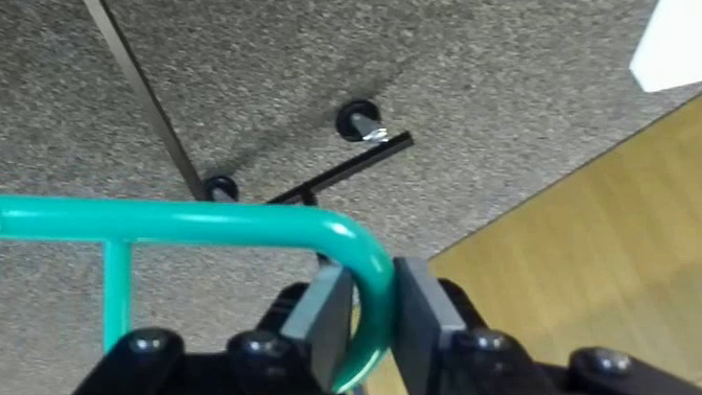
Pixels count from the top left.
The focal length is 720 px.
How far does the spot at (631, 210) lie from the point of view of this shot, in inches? Looks like 79in.
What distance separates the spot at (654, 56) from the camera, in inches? Around 21in.
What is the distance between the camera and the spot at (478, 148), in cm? Depth: 192cm.
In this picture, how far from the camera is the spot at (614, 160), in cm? I'd estimate 207cm.
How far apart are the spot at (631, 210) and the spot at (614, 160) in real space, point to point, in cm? It comes to 15cm.
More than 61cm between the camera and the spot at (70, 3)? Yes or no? yes
